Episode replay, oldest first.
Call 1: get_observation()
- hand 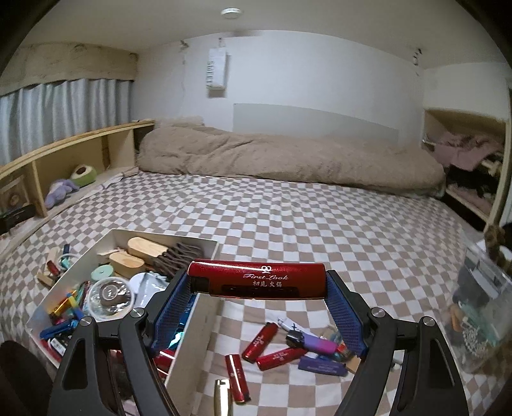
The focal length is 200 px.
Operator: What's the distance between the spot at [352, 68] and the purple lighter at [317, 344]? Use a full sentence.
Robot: The direct distance between the spot at [352, 68] and the purple lighter at [317, 344] works out to 1440 millimetres.
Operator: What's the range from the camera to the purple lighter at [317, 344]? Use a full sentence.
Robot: In camera coordinates, the purple lighter at [317, 344] has a depth of 253 millimetres.
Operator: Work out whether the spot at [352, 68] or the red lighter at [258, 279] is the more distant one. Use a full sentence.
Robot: Of the spot at [352, 68] and the red lighter at [258, 279], the one farther from the camera is the spot at [352, 68].
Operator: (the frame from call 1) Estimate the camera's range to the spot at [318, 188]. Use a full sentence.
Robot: The spot at [318, 188] appears at a camera distance of 909 millimetres.
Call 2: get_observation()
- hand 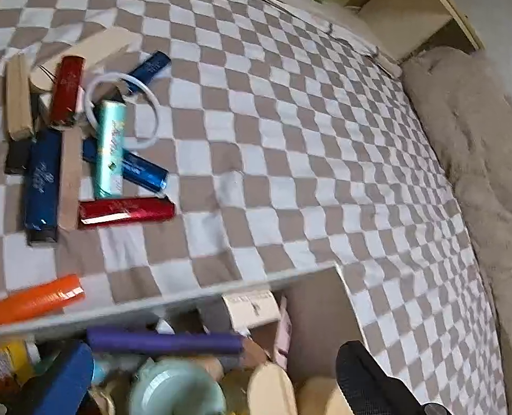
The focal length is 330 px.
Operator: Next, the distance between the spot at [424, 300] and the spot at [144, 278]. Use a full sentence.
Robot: From the spot at [424, 300] to the spot at [144, 278] it is 418 millimetres.
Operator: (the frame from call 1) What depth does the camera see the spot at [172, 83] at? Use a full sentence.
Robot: Relative to the camera, the spot at [172, 83] sits at a depth of 1079 millimetres.
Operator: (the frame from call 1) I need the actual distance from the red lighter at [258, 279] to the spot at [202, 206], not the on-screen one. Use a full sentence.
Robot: The distance of the red lighter at [258, 279] from the spot at [202, 206] is about 641 millimetres.
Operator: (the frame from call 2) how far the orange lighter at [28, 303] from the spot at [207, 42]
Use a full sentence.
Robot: A straight line from the orange lighter at [28, 303] to the spot at [207, 42] would be 377 millimetres long.
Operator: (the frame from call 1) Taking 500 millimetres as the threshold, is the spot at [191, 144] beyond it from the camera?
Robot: yes
